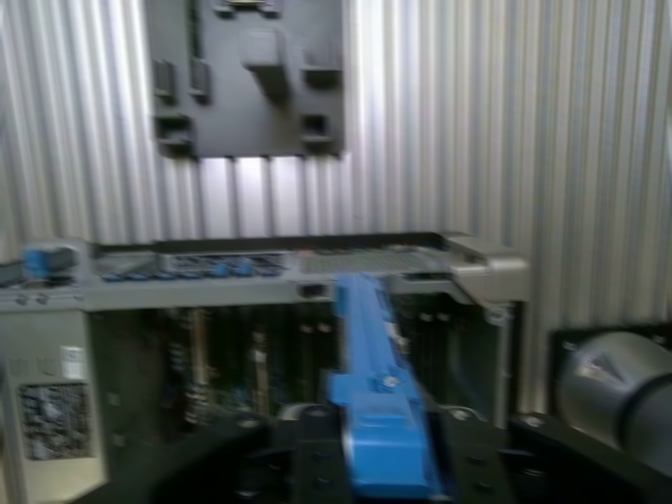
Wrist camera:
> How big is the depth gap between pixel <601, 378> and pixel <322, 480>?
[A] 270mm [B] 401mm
[B] 401mm
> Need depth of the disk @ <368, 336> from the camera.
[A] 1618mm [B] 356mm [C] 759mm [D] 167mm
[D] 167mm
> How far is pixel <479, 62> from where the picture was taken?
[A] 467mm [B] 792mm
[A] 467mm
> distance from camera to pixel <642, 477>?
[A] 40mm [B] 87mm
[B] 87mm
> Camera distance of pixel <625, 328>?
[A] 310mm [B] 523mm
[B] 523mm
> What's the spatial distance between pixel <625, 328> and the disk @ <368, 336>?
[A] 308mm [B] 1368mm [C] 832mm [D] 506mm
[D] 506mm
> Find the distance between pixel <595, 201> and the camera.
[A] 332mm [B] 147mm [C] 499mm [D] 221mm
[C] 499mm
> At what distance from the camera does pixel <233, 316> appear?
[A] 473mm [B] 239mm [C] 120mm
[A] 473mm
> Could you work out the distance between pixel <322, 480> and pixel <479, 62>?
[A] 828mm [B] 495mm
[B] 495mm
